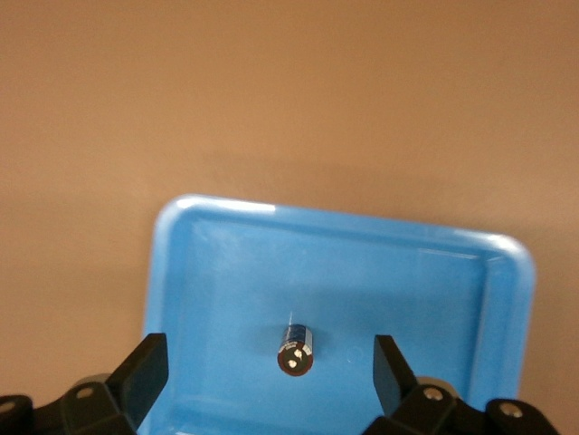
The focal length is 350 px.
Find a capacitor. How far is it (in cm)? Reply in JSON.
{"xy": [297, 346], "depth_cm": 28.6}
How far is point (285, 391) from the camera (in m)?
0.336
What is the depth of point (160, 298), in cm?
31.9
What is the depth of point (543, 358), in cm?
32.5
